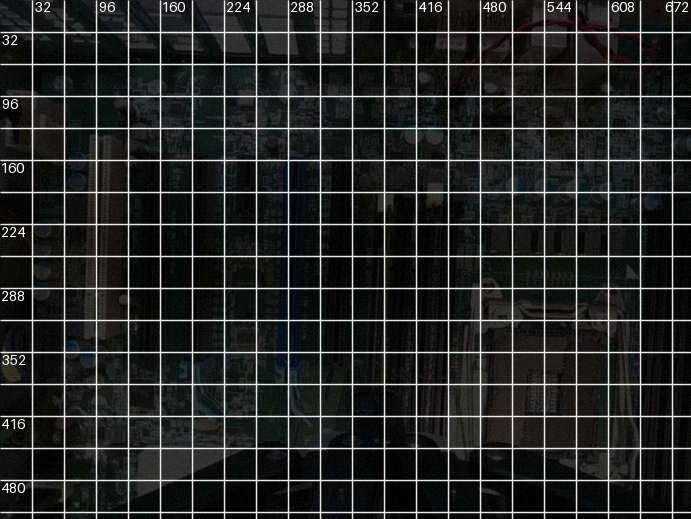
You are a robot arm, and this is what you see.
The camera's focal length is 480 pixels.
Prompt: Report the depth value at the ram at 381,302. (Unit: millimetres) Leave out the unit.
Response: 211

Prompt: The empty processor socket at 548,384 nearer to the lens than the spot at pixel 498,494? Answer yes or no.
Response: no

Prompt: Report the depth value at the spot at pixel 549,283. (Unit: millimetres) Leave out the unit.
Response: 215

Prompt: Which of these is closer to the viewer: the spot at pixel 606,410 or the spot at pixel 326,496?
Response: spot at pixel 326,496

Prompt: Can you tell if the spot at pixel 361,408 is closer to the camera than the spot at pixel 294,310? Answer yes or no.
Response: yes

